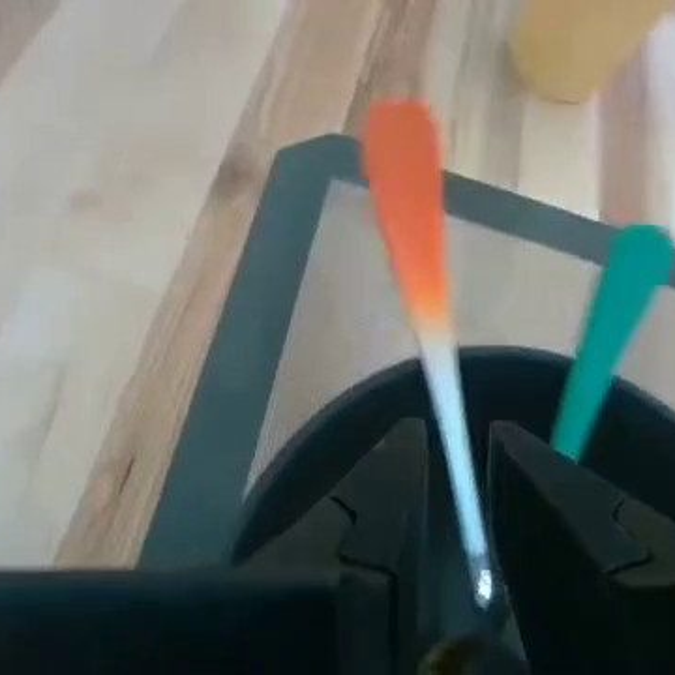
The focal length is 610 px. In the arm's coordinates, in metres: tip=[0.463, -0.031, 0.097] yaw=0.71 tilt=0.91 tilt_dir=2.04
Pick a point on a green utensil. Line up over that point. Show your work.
Green utensil: pixel (638, 259)
Where the gripper would land: (341, 546)
Gap right in the picture ≈ 0.051 m
Gap up in the picture ≈ 0.054 m
Picture right, in the arm's axes = (cos(yaw), sin(yaw)) = (cos(0.71), sin(0.71)) = (0.758, 0.652)
Picture up, in the arm's axes = (-sin(yaw), cos(yaw)) = (-0.652, 0.758)
Move = gap right × picture right + gap up × picture up = 0.051 × (0.758, 0.652) + 0.054 × (-0.652, 0.758) = (0.003, 0.074) m
Target = tip + move = (0.463, -0.031) + (0.003, 0.074) = (0.466, 0.043) m
Length of the move = √(0.003² + 0.074²) = 0.074 m
Lined up to begin with (within 0.02 m)? 0.074 ≥ 0.02, so no
